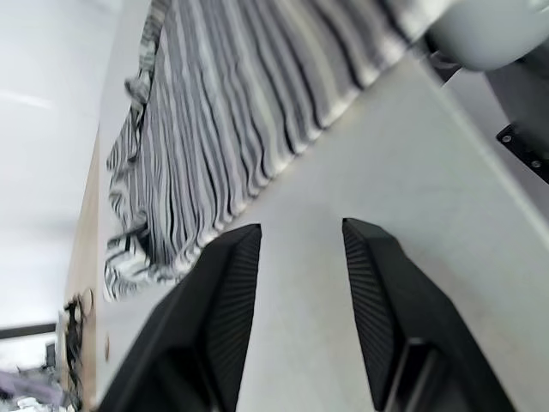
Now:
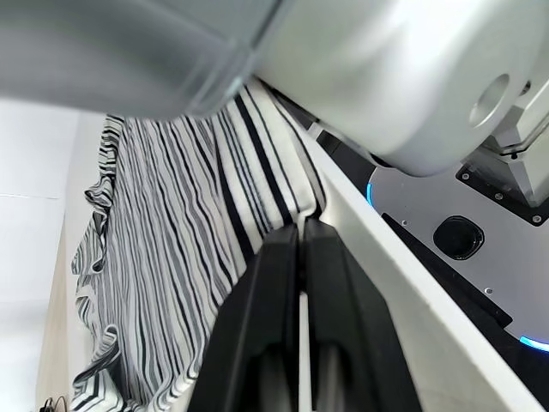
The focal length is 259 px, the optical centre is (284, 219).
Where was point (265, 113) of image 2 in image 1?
out of view
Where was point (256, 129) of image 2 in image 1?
out of view
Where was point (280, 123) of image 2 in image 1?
out of view
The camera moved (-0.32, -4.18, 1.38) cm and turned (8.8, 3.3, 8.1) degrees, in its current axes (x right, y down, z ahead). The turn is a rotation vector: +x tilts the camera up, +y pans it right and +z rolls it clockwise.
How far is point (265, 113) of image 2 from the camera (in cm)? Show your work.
Match in image 1: out of view, so can't triangulate
Depth ≈ 10.1 cm
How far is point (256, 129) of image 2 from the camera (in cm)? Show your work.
Match in image 1: out of view, so can't triangulate
Depth ≈ 10.2 cm
